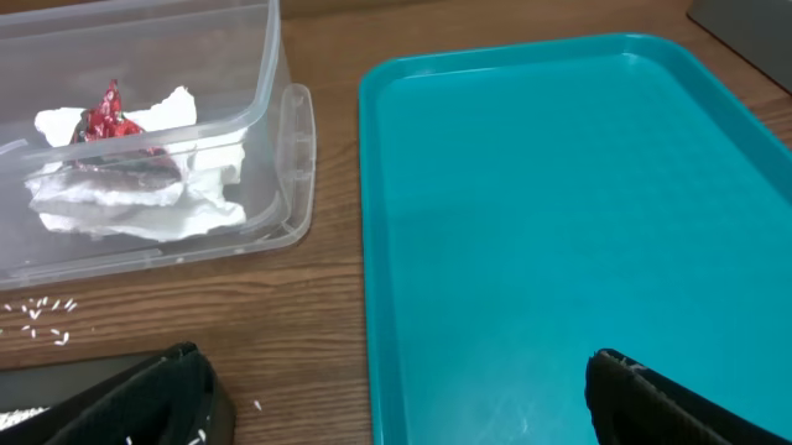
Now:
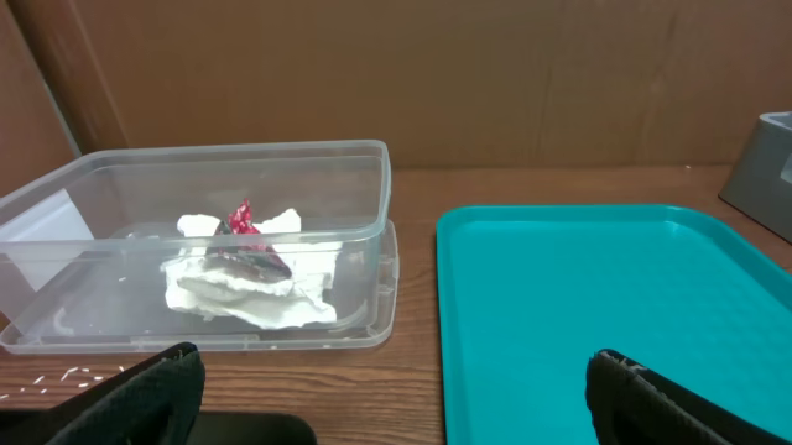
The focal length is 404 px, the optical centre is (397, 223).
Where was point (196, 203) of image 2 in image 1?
[62, 89]
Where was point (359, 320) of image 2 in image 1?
[273, 217]
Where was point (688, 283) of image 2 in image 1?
[638, 129]
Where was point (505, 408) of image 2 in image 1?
[433, 295]
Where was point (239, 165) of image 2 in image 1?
[92, 35]
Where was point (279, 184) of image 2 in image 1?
[155, 56]
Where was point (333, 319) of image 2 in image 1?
[242, 219]
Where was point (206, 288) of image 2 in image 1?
[73, 208]
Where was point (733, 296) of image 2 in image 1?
[683, 138]
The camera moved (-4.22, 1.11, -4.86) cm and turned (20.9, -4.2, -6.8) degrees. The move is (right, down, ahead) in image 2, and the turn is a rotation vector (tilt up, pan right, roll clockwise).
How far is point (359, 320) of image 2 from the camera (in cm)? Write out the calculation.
Same point in image 1: (273, 217)
Lens distortion: small
Without the rotation = (273, 217) rotated by (-20.9, 4.2, 6.8) degrees = (292, 355)
Shift in x = 292 - 359 = -67 px
Pixels from centre = 292 - 397 = -105 px
Depth = (focal length × move right - pixels from centre × move ahead) / shift = (404 × (-4.22) - (-105) × (-4.86)) / (-67) = (-1704.88 - 510.3) / (-67) = -2215.18 / (-67) = 33.1 cm
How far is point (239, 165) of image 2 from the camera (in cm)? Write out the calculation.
Same point in image 1: (92, 35)
Lens distortion: small
Without the rotation = (92, 35) rotated by (-20.9, 4.2, 6.8) degrees = (176, 171)
Shift in x = 176 - 239 = -63 px
Pixels from centre = 176 - 397 = -221 px
Depth = (focal length × move right - pixels from centre × move ahead) / shift = (404 × (-4.22) - (-221) × (-4.86)) / (-63) = (-1704.88 - 1074.06) / (-63) = -2778.94 / (-63) = 44.1 cm
